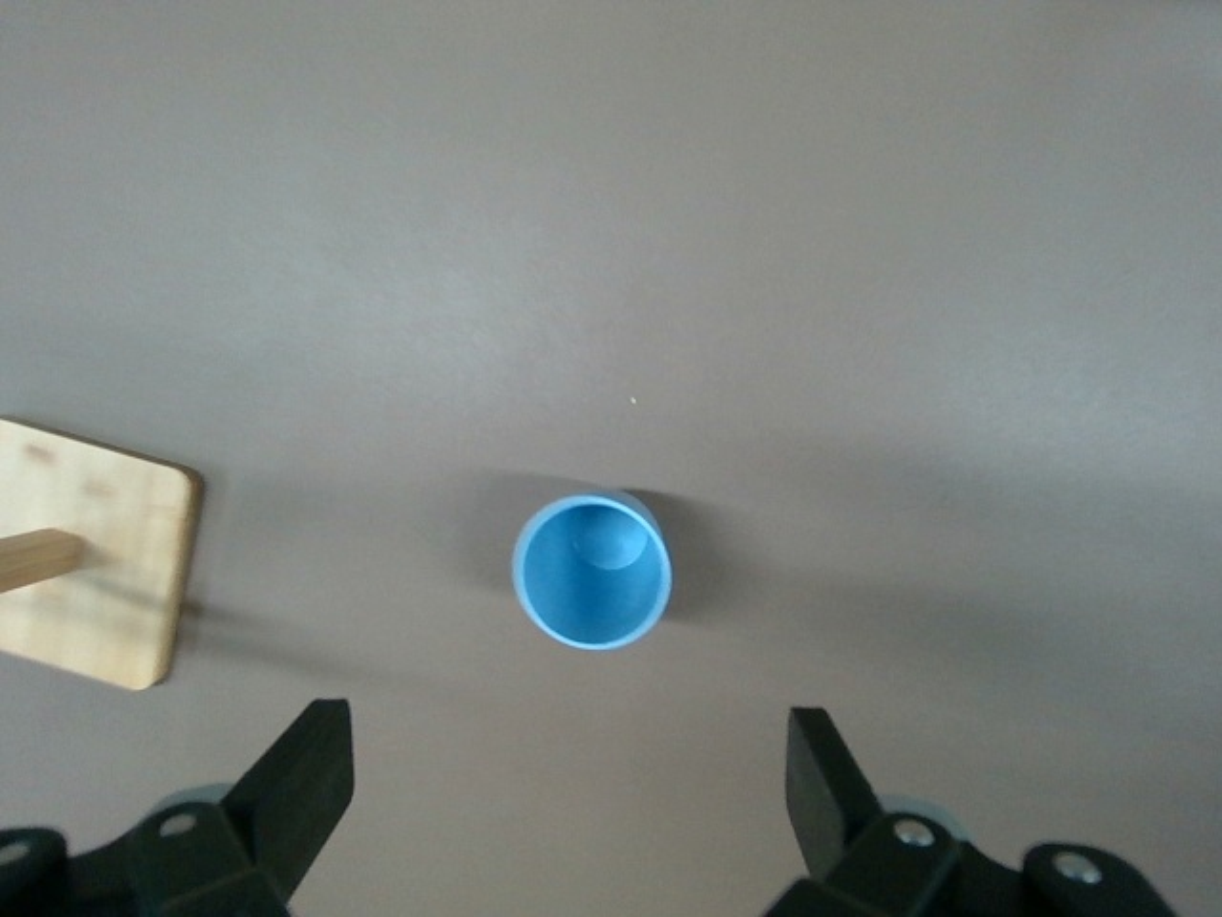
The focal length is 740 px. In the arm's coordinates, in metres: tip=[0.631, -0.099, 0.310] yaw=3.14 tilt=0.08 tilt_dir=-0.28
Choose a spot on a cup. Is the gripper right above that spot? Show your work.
Cup: at (594, 572)
Spot straight below the gripper: (640, 532)
Offset right in the picture ≈ -0.029 m
Offset up in the picture ≈ -0.025 m
Picture right, in the arm's axes = (cos(yaw), sin(yaw)) = (cos(3.14), sin(3.14)) = (-1.000, 0.002)
Picture up, in the arm's axes = (-sin(yaw), cos(yaw)) = (-0.002, -1.000)
Move = offset right · picture right + offset up · picture up = -0.029 · (-1.000, 0.002) + (-0.025) · (-0.002, -1.000) = (0.029, 0.025) m
Target = tip + move = (0.631, -0.099) + (0.029, 0.025) = (0.660, -0.074) m
Length of the move = √(0.029² + 0.025²) = 0.038 m
Lined up (within 0.02 m)? 0.038 ≥ 0.02, so no
